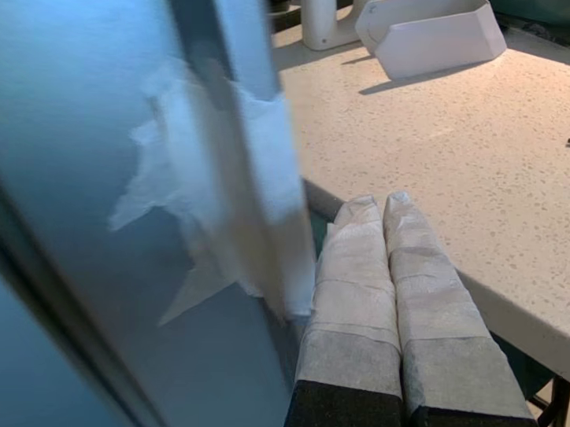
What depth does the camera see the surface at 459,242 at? The surface at 459,242 sits about 14.4 inches away.
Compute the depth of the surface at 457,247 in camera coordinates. 14.3 inches, roughly.
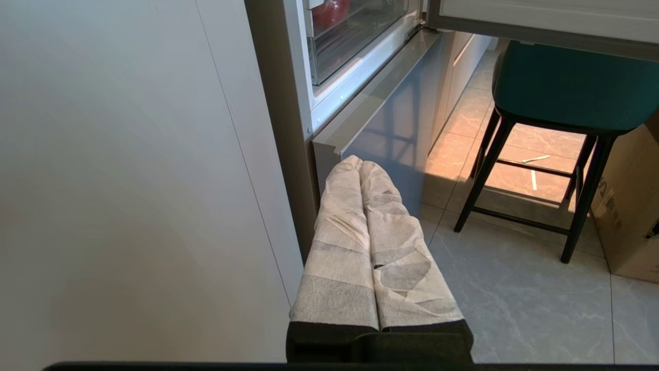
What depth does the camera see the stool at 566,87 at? The stool at 566,87 sits about 34.6 inches away.
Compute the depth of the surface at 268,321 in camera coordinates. 25.2 inches, roughly.
